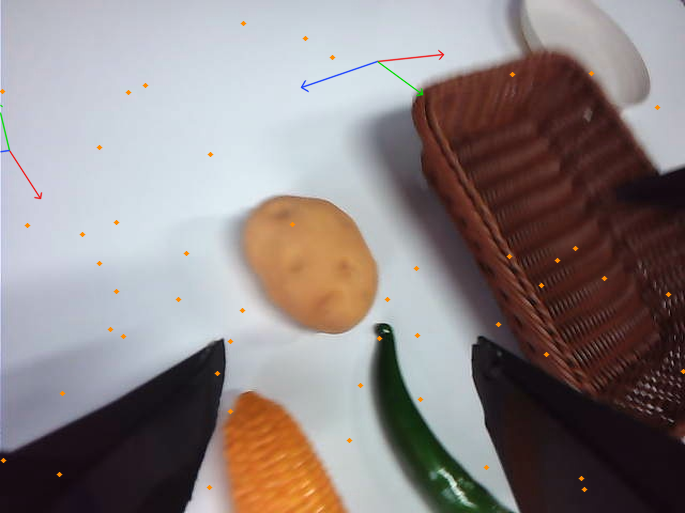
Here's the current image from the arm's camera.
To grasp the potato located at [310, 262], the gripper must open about 2.7 in.
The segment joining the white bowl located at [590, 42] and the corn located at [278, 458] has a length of 25.1 in.
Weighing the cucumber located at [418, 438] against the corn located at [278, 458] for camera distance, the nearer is the corn.
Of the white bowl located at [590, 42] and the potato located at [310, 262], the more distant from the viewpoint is the white bowl.
